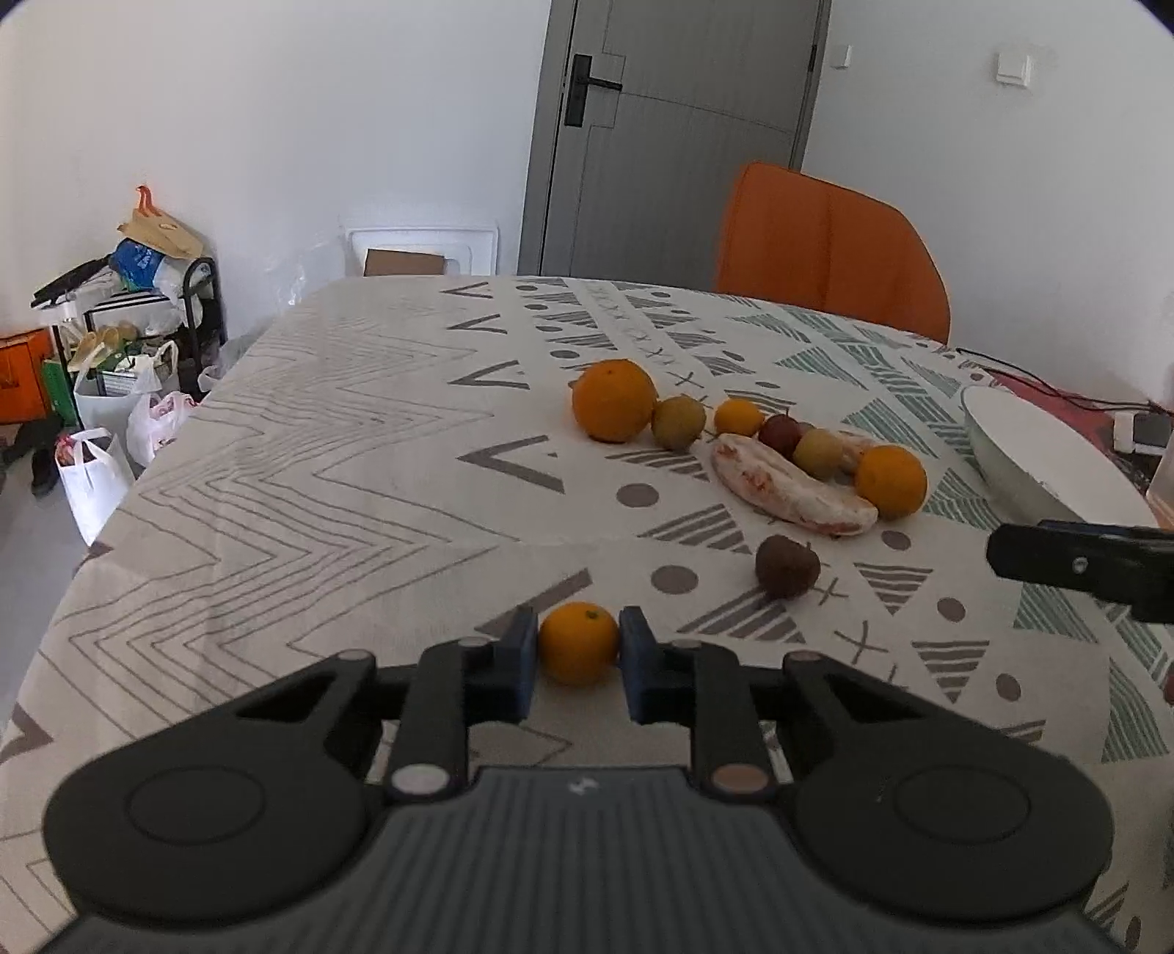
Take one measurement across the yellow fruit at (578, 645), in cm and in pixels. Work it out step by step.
Real size ≈ 2.2 cm
Edge pixels: (578, 602), (578, 685)
Size in the image = 685 − 602 = 83 px
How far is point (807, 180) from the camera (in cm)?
73.4
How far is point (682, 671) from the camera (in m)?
0.101
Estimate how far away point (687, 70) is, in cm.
126.5
